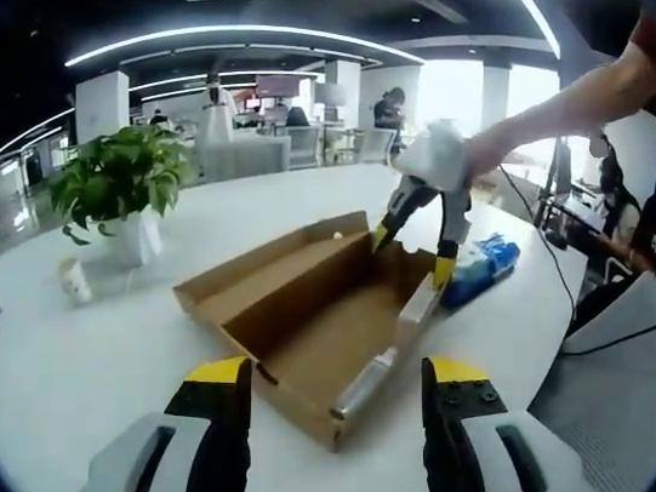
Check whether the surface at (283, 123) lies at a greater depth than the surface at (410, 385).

Yes.

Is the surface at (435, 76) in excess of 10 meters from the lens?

No.

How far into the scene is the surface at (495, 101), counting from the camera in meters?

3.57 meters.

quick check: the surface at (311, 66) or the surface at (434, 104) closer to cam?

The surface at (434, 104).

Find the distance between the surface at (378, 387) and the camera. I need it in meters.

0.24 meters.

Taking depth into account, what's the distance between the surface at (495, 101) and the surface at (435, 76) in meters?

1.48 meters.

